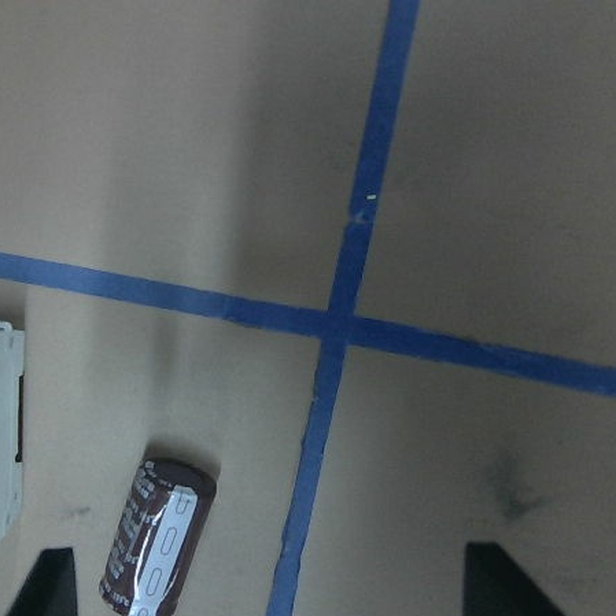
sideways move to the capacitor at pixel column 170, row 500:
left by 0.028 m
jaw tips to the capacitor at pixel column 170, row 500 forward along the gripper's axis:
0.060 m
